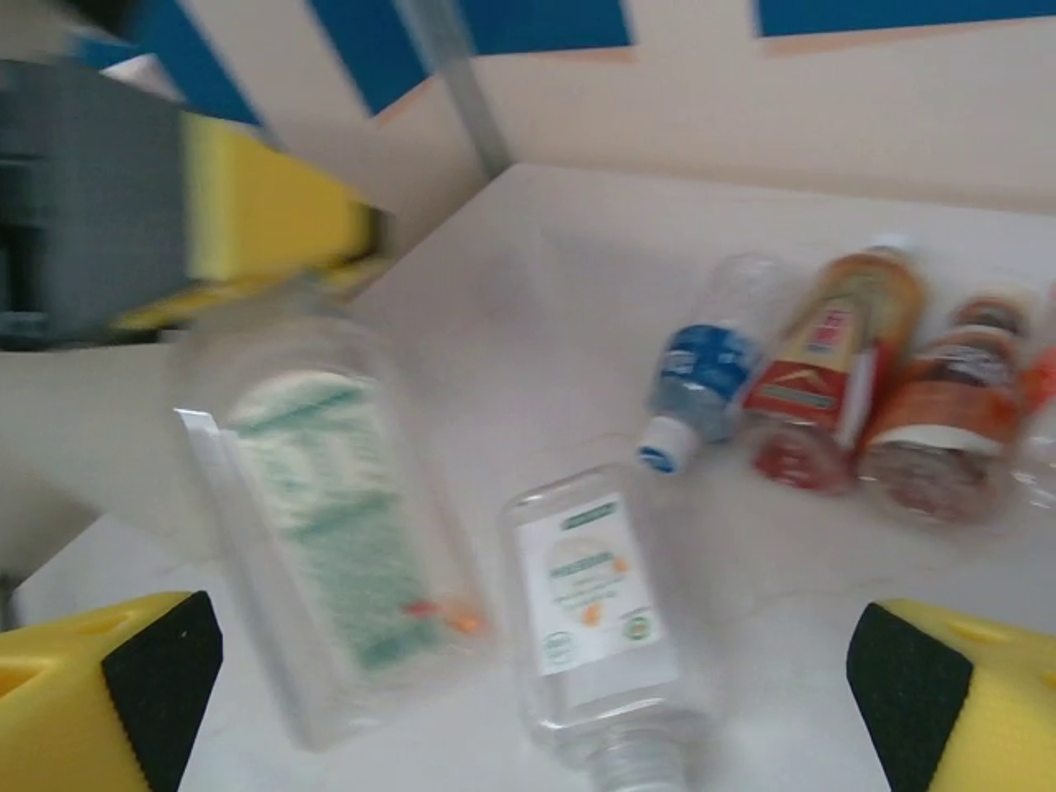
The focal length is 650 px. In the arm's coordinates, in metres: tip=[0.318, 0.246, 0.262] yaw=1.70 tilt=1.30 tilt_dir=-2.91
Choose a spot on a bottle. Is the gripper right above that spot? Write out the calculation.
Bottle: at (710, 358)
Going straight down, the gripper lands: below the image
Gap right in the image ≈ 0.042 m
Gap up in the image ≈ 0.248 m
Image right, in the arm's axes = (cos(yaw), sin(yaw)) = (cos(1.70), sin(1.70)) = (-0.129, 0.992)
Image up, in the arm's axes = (-sin(yaw), cos(yaw)) = (-0.992, -0.129)
Move = gap right × image right + gap up × image up = 0.042 × (-0.129, 0.992) + 0.248 × (-0.992, -0.129) = (-0.251, 0.010) m
Target = tip + move = (0.318, 0.246) + (-0.251, 0.010) = (0.067, 0.256) m
Length of the move = √((-0.251)² + 0.010²) = 0.251 m
Lined up (within 0.02 m)? 0.251 ≥ 0.02, so no
